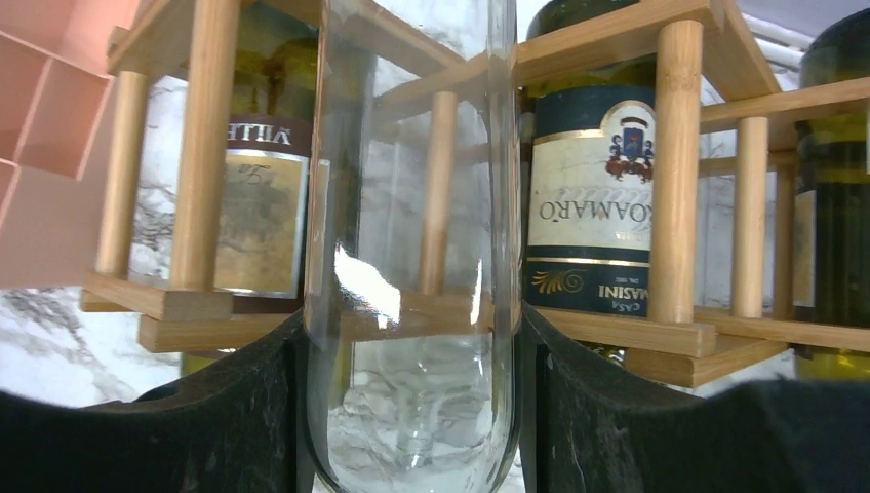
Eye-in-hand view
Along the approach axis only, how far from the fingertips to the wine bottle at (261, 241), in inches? 1.4 inches
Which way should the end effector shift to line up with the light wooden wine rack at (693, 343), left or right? right
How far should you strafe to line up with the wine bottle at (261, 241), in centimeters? left by 6.5 centimeters
